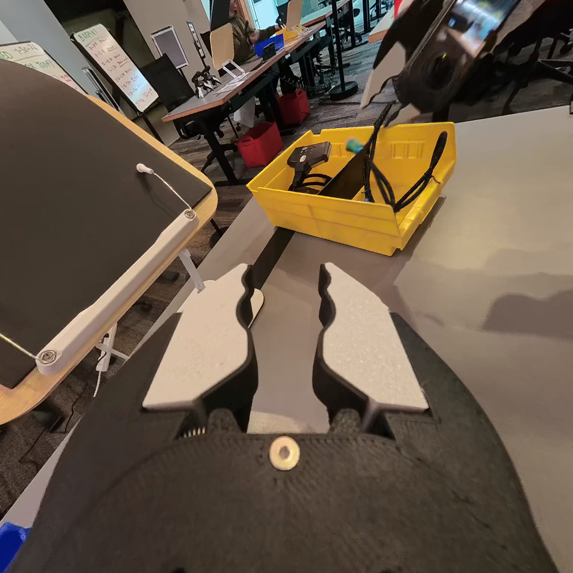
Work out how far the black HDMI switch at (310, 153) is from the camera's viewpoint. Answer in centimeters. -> 45.5 centimeters.
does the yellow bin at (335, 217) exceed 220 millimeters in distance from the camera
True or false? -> True.
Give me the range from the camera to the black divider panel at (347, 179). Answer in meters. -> 0.453 meters.
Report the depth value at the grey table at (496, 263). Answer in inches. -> 12.4 inches.
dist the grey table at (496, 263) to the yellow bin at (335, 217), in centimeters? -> 22.1 centimeters.
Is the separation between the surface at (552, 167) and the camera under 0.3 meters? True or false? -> False.
